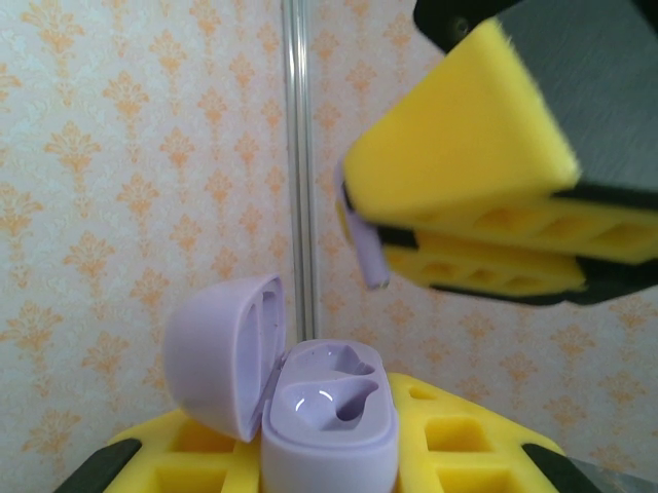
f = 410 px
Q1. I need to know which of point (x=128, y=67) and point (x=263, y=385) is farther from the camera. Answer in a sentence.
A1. Seen from the camera, of point (x=128, y=67) and point (x=263, y=385) the further one is point (x=128, y=67).

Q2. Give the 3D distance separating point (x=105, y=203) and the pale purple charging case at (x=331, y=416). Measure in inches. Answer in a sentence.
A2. The direct distance between point (x=105, y=203) and the pale purple charging case at (x=331, y=416) works out to 19.4 inches.

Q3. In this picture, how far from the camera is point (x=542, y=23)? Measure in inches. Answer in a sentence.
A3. The estimated depth of point (x=542, y=23) from the camera is 2.8 inches.

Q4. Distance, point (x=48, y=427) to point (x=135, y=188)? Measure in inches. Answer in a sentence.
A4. A straight line from point (x=48, y=427) to point (x=135, y=188) would be 11.4 inches long.

